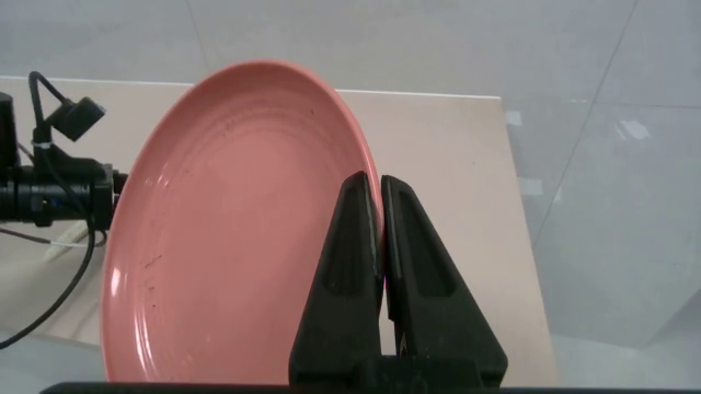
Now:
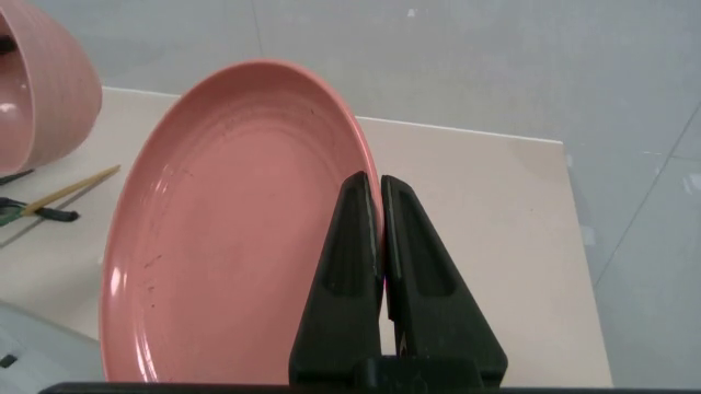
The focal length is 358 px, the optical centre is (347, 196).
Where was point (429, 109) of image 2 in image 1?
[374, 76]
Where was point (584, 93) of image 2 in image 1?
[516, 49]
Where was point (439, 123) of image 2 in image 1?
[385, 88]
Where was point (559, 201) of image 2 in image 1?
[499, 154]
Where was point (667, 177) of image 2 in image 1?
[593, 123]
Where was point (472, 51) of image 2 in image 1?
[409, 14]
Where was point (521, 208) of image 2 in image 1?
[466, 163]
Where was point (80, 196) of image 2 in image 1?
hidden
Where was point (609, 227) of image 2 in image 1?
[548, 174]
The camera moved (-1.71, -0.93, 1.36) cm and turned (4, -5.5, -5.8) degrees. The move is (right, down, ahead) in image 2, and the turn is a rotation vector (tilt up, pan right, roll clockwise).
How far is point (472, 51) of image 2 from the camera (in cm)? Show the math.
Match in image 1: (409, 14)
Lens distortion: small
With the camera's turn undone = (409, 14) rotated by (-4, 5.5, 5.8) degrees = (459, 49)
Shift in x = 459 - 472 = -13 px
Pixels from centre = 459 - 347 = 112 px
Depth = (focal length * move right - pixels from centre * move ahead) / shift = (358 * (-1.71) - 112 * 1.36) / (-13) = (-612.18 - 152.32) / (-13) = -764.5 / (-13) = 58.8 cm
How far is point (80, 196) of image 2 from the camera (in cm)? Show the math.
Match in image 1: hidden, so can't triangulate
Depth by eye ~ 59.8 cm
